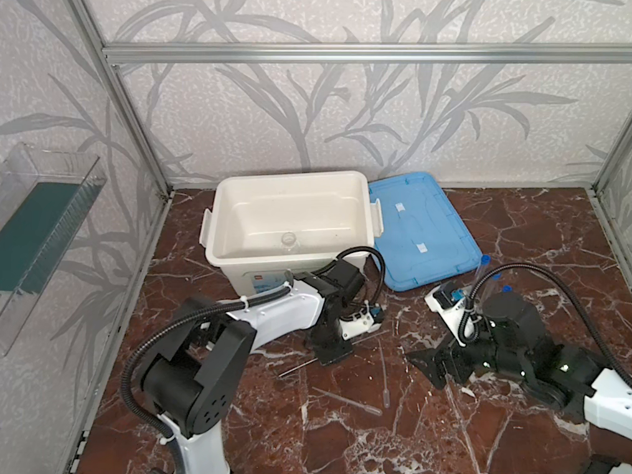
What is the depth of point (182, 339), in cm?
50.5
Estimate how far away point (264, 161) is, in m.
1.222
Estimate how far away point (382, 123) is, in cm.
113.2
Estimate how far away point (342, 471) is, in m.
0.799
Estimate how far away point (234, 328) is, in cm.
50.1
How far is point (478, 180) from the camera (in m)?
1.285
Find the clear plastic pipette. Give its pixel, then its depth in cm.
(386, 398), 87.4 cm
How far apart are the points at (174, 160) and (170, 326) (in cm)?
84.3
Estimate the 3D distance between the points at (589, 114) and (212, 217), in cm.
91.8
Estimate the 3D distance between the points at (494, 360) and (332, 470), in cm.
36.1
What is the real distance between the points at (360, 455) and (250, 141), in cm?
77.2
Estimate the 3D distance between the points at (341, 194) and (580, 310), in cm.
57.1
